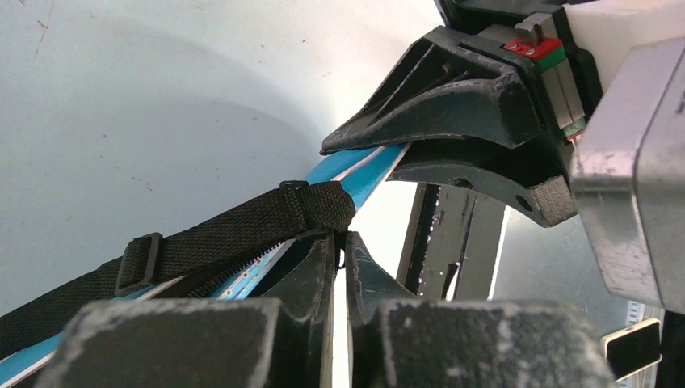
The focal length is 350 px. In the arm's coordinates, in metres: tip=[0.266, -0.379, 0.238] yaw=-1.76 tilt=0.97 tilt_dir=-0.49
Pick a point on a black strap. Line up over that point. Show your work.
Black strap: at (296, 209)
Going straight down, the gripper lands at: (257, 218)
Offset right in the image ≈ -0.020 m, ignoring height (the point only appears right of the landing spot because of the viewpoint)
Offset up in the image ≈ 0.011 m
Image right, in the arm's axes = (cos(yaw), sin(yaw)) = (cos(-1.76), sin(-1.76)) = (-0.188, -0.982)
Image up, in the arm's axes = (-sin(yaw), cos(yaw)) = (0.982, -0.188)
Move = offset right × image right + offset up × image up = -0.020 × (-0.188, -0.982) + 0.011 × (0.982, -0.188) = (0.015, 0.018) m
Goal = tip + move = (0.266, -0.379) + (0.015, 0.018) = (0.281, -0.361) m
Distance to move = √(0.015² + 0.018²) = 0.023 m
Lined up to begin with (within 0.02 m)? 0.023 ≥ 0.02, so no
